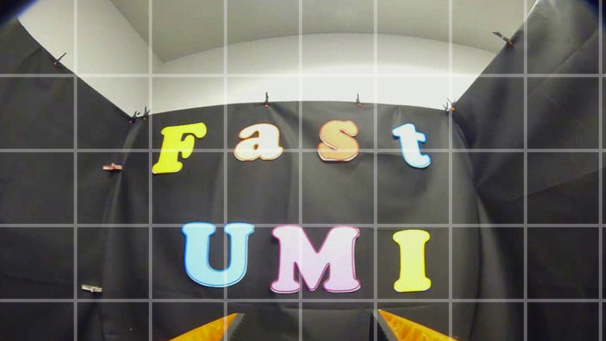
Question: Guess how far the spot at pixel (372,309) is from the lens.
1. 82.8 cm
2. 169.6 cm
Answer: 1. 82.8 cm

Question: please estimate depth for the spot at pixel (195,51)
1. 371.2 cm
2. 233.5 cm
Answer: 2. 233.5 cm

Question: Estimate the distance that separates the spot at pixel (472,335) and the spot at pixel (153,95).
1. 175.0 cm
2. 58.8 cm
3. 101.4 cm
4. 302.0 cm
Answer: 4. 302.0 cm

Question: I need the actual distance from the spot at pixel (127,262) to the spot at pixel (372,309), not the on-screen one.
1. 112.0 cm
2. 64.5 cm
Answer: 1. 112.0 cm

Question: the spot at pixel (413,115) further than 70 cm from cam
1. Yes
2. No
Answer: 1. Yes

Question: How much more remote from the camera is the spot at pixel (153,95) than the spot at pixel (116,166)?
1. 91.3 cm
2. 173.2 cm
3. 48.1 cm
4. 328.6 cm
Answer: 1. 91.3 cm

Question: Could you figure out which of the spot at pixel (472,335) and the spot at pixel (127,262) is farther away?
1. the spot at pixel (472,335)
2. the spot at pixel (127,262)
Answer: 2. the spot at pixel (127,262)

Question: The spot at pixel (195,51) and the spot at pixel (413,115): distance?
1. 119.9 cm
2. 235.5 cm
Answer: 2. 235.5 cm

